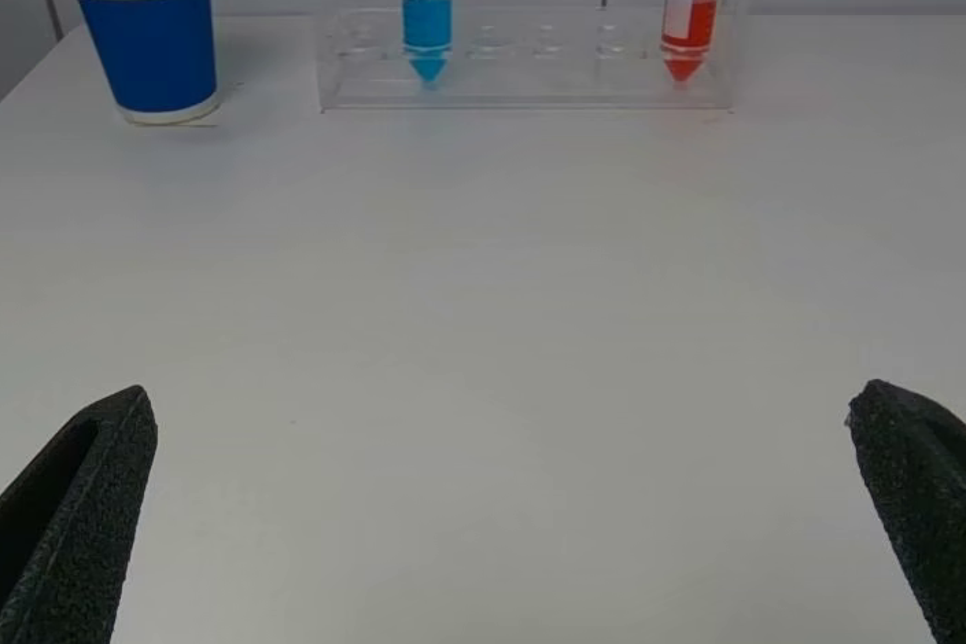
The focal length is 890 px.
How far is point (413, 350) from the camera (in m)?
0.349
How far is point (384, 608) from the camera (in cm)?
25.9
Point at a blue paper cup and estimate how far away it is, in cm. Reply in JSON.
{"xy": [151, 91], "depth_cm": 50.0}
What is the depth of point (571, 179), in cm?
45.5
